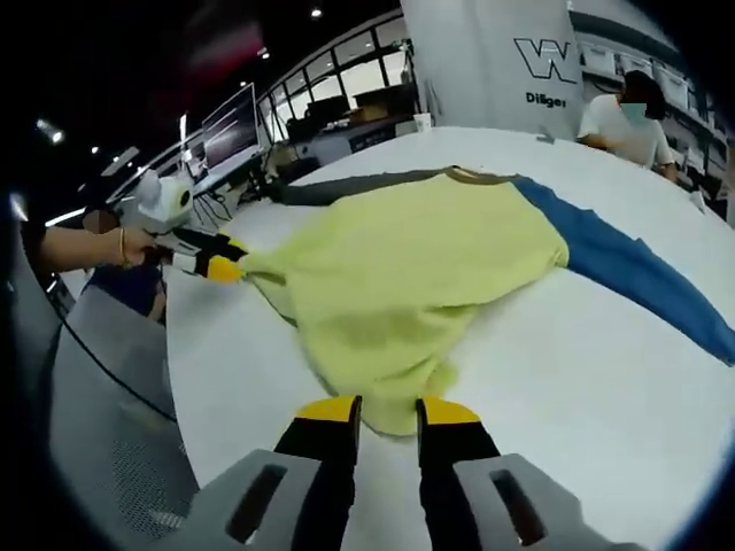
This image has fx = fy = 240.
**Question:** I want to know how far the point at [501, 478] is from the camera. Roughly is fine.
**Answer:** Looks like 45 millimetres.

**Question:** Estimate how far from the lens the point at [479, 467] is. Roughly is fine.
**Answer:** It's roughly 49 millimetres from the lens.

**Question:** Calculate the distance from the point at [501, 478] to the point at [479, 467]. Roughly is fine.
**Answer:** Close to 8 millimetres.

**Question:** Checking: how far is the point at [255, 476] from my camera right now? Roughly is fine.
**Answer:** Estimated at 44 millimetres.

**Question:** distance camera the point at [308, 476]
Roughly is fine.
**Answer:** Roughly 48 millimetres.

